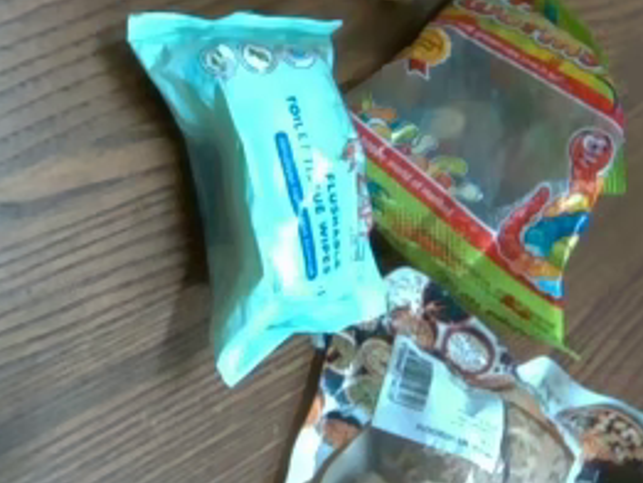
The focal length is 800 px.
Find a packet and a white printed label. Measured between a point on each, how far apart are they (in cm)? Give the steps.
Packet: pixel (240, 67), depth ~ 26.4 cm
White printed label: pixel (437, 410), depth ~ 30.2 cm
Difference in the image plane ~ 14.5 cm
Depth difference = 30.2 - 26.4 = 3.8 cm
Distance = sqrt(difference in the image plane**2 + depth difference**2) = sqrt(14.5**2 + 3.8**2) = 15.0 cm
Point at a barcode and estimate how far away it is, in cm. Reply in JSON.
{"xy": [415, 368], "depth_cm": 31.1}
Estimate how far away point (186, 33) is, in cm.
27.3
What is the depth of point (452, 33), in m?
0.336
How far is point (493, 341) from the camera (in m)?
0.319
